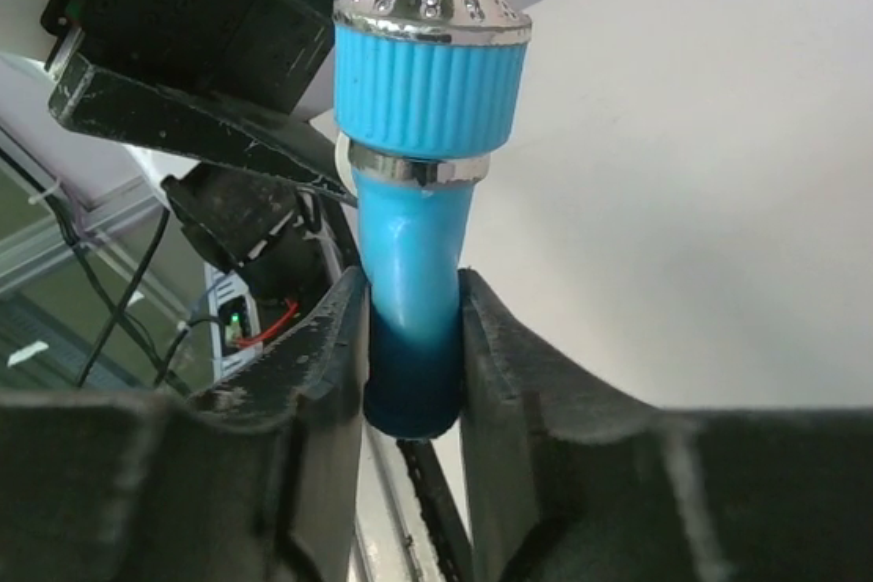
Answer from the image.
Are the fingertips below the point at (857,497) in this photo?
No.
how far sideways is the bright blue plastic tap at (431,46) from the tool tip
Right 0.4 centimeters.
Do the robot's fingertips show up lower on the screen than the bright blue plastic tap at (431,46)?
Yes.
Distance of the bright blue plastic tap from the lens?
Approximately 9.9 centimeters.
